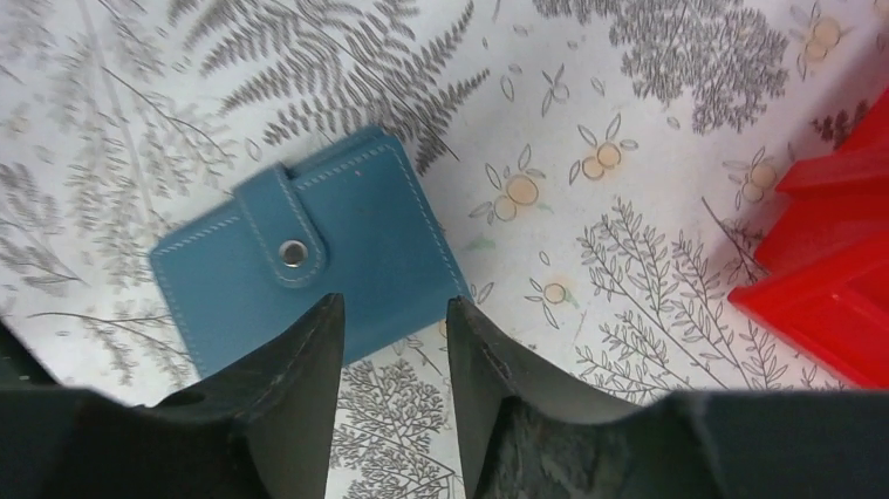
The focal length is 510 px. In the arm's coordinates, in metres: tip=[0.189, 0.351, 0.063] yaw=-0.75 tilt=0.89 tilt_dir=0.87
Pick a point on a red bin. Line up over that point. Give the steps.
Red bin: at (833, 274)
Spot straight below the gripper: (401, 296)
Error right in the picture ≈ 0.128 m
Error up in the picture ≈ 0.009 m
Picture right, in the arm's axes = (cos(yaw), sin(yaw)) = (cos(-0.75), sin(-0.75)) = (0.732, -0.682)
Picture up, in the arm's axes = (-sin(yaw), cos(yaw)) = (0.682, 0.732)
Move = error right × picture right + error up × picture up = 0.128 × (0.732, -0.682) + 0.009 × (0.682, 0.732) = (0.100, -0.081) m
Target = tip + move = (0.189, 0.351) + (0.100, -0.081) = (0.289, 0.270) m
Length of the move = √(0.100² + (-0.081)²) = 0.129 m
Lined up before the move (within 0.02 m)? 0.129 ≥ 0.02, so no
